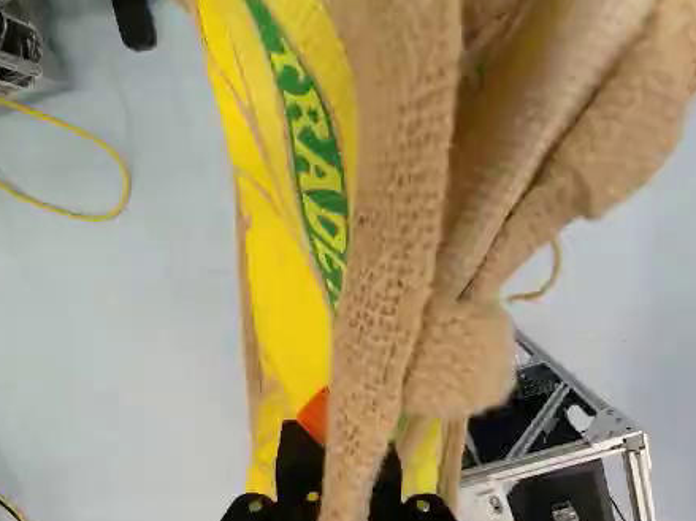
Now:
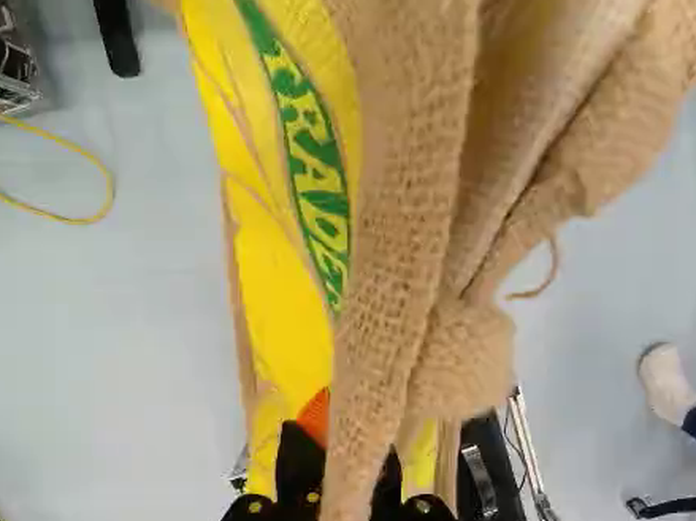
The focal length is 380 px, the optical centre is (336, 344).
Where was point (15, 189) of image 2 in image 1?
[26, 183]
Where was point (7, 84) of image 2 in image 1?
[8, 63]
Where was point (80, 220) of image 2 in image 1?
[95, 217]
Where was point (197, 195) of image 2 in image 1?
[221, 185]
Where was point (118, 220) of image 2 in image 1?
[135, 216]
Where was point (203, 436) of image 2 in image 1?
[230, 451]
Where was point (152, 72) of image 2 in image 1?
[167, 43]
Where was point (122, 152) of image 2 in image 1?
[138, 139]
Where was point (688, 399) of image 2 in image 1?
out of view
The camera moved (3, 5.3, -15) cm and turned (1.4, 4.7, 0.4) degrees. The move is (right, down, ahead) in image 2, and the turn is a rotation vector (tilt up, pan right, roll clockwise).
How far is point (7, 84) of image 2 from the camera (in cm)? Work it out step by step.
Same point in image 1: (8, 63)
Lens distortion: too large to triangulate
Estimated depth ≈ 77.1 cm
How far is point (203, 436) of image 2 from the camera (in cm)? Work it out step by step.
Same point in image 1: (230, 451)
Lens distortion: small
Corrected for the turn = (230, 451) rotated by (-1.4, -4.7, -0.4) degrees = (195, 465)
Shift in y = 465 − 436 = 29 px
Pixels from centre = 465 − 344 = 121 px
Depth = (focal length × move down − pixels from centre × move ahead) ÷ shift = (380 × 5.3 − 121 × (-15)) ÷ 29 = (2014 − (-1815)) ÷ 29 = 3829 ÷ 29 = 132.0 cm
